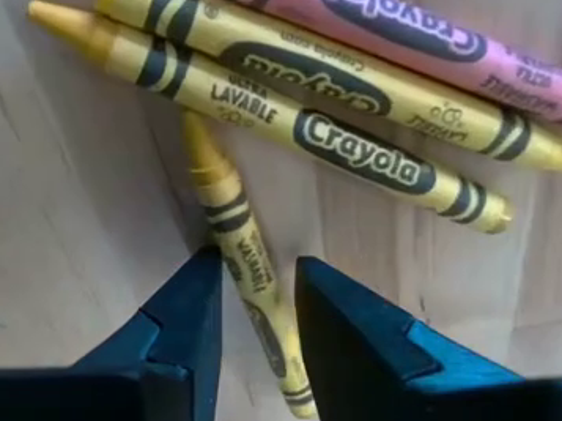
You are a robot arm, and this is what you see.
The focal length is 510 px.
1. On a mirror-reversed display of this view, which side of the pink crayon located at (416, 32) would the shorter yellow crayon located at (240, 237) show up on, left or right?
right
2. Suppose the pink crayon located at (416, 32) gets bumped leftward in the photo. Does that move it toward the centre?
yes
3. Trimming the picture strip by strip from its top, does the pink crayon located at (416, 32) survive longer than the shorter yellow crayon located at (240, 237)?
no
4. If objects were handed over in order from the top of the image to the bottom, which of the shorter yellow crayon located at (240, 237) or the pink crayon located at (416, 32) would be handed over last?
the shorter yellow crayon
